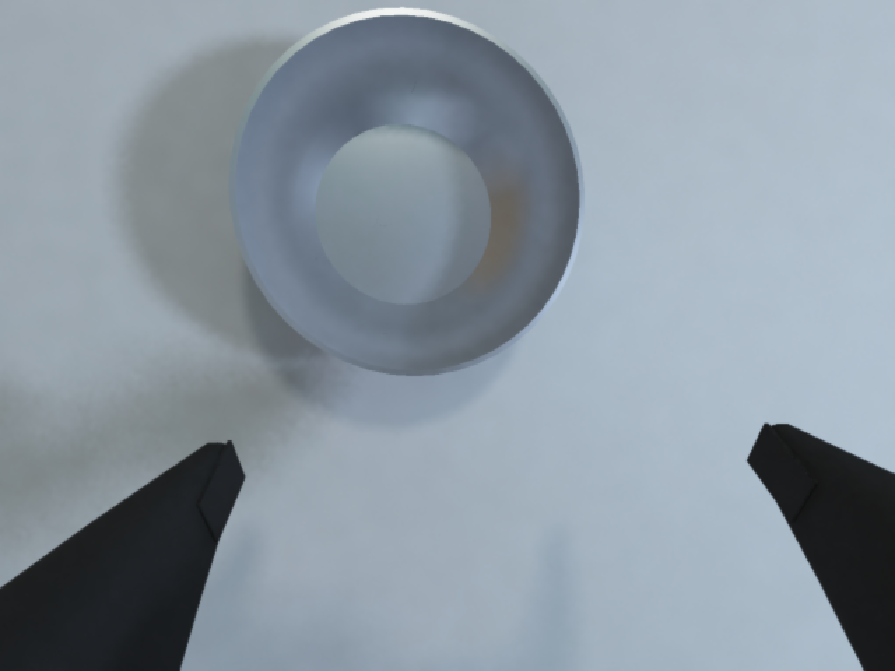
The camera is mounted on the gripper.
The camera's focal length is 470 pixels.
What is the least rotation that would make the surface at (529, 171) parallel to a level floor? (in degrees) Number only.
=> 55
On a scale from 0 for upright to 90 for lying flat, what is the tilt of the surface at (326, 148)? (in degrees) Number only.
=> 52
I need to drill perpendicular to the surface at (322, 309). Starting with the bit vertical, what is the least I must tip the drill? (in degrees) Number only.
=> 55
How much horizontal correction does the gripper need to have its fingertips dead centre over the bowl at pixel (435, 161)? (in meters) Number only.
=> 0.057
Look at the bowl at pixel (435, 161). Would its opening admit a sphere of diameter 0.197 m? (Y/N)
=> N
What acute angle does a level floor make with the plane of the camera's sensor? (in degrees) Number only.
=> 13
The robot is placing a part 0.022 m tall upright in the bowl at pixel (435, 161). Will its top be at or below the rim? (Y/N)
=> Y
